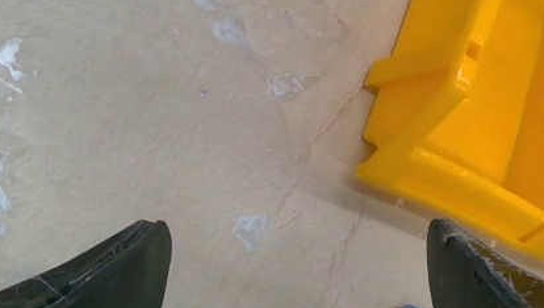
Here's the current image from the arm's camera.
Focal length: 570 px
Quick check: how far is point 247,95 from point 80,153? I need it in centimetres. Round it. Spell it out. Eight centimetres.
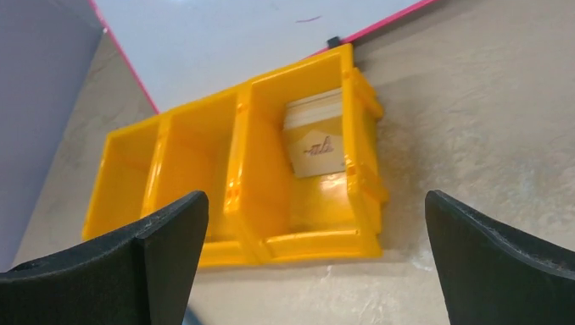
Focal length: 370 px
Quick check: how far is point 510,97 from point 565,281? I need it in centimetres. Round it. Spell it out. Twenty-nine centimetres.
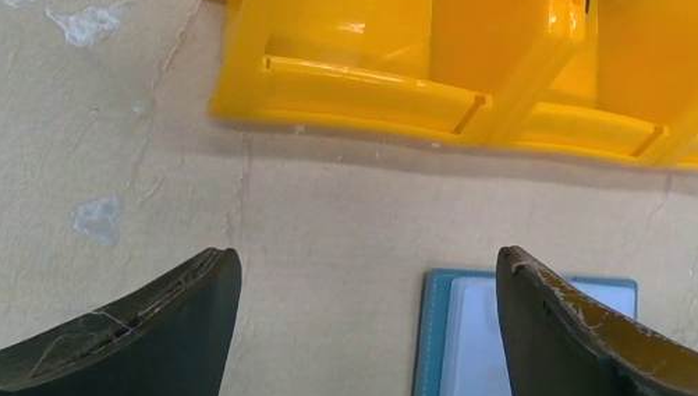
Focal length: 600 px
Quick check: how far is point 174,356 from point 396,372? I need it in centimetres. Round it. Spell it out. Eighteen centimetres.
